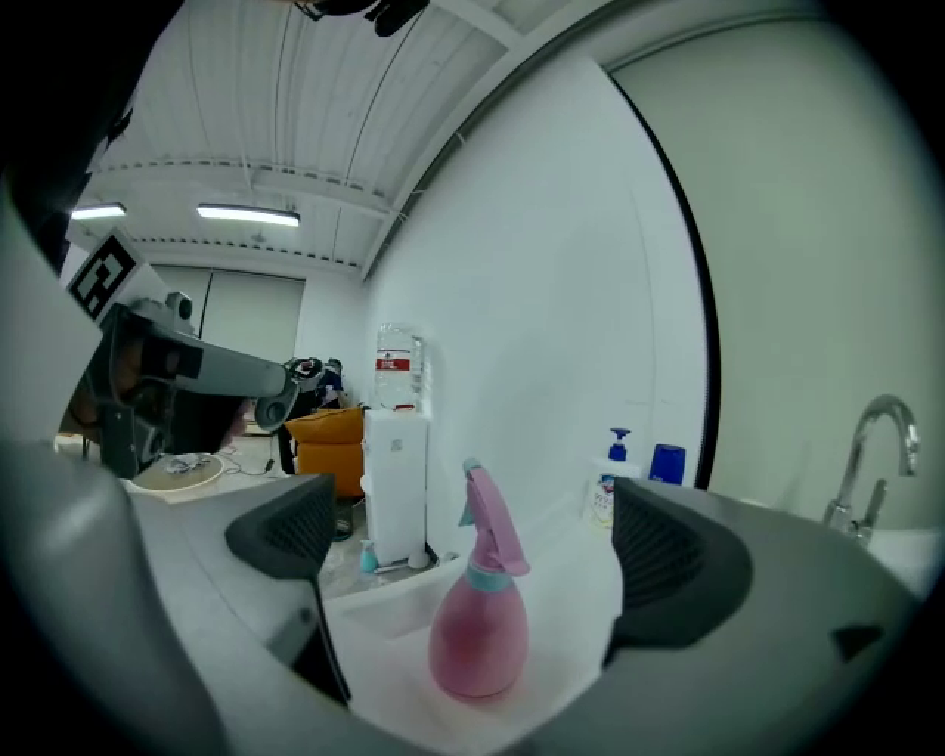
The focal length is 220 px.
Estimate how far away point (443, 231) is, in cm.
118.8
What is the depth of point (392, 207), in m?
1.81
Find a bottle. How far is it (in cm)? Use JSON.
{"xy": [399, 366], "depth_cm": 103.8}
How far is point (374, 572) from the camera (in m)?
0.83
